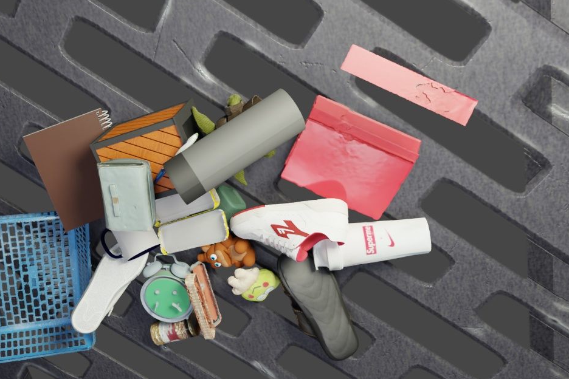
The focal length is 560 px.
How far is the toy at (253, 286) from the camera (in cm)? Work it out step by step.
Edge pixels: (227, 282), (280, 282)
Actual size across the line of sight ≈ 11.2 cm
Apparent size = 280 - 227 = 53 px
Depth = focal length × actual size / apparent size = 560 × 11.2 / 53 = 118.3 cm
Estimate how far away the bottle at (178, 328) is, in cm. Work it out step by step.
Edge pixels: (150, 335), (198, 323)
Actual size across the line of sight ≈ 11.5 cm
Apparent size = √((198 - 150)² + (335 - 323)²) = 49 px
Depth = focal length × actual size / apparent size = 560 × 11.5 / 49 = 131.4 cm
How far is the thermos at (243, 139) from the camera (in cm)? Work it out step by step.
Edge pixels: (173, 185), (297, 105)
Actual size across the line of sight ≈ 25.1 cm
Apparent size = √((297 - 173)² + (185 - 105)²) = 148 px
Depth = focal length × actual size / apparent size = 560 × 25.1 / 148 = 95.0 cm
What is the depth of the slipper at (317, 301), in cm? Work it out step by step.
Edge pixels: (291, 258), (336, 360)
Actual size across the line of sight ≈ 23.8 cm
Apparent size = √((336 - 291)² + (360 - 258)²) = 111 px
Depth = focal length × actual size / apparent size = 560 × 23.8 / 111 = 120.1 cm
